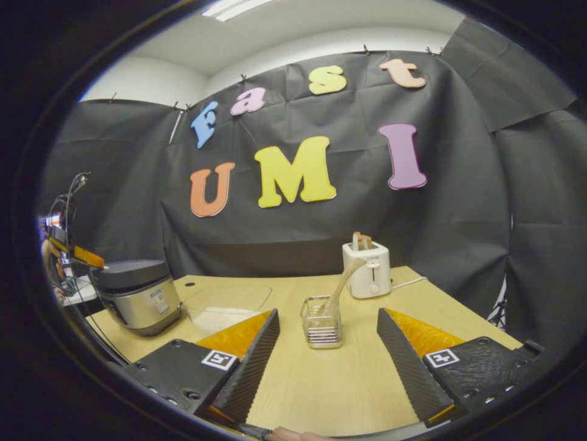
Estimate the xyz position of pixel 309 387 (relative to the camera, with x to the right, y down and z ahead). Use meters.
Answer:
(0.010, 0.287, 0.206)

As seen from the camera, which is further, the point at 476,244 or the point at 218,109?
the point at 218,109

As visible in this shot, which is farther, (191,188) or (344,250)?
(191,188)

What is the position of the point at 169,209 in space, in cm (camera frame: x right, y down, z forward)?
(-78.9, -10.1, 109.4)

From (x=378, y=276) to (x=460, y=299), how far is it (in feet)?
1.577

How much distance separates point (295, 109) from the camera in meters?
0.883

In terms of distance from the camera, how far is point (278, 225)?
877 millimetres

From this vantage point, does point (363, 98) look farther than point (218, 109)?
No

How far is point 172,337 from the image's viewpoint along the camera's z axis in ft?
1.145

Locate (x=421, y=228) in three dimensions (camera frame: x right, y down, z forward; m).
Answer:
(0.509, 0.026, 0.690)

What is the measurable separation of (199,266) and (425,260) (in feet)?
3.797

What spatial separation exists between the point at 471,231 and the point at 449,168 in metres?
0.303

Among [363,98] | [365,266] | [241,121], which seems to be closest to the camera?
[365,266]

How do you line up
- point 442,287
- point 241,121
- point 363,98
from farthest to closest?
point 241,121, point 363,98, point 442,287

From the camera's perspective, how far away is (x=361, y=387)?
0.605 feet

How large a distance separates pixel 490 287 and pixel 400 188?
25.43 inches

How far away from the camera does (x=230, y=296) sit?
26.87 inches

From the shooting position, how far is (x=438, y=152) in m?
0.626

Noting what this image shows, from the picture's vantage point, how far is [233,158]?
1.008 meters

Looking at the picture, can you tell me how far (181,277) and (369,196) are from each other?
3.911ft

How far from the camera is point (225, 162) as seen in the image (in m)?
1.028

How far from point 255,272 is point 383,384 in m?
0.808

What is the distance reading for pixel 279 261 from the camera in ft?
2.893
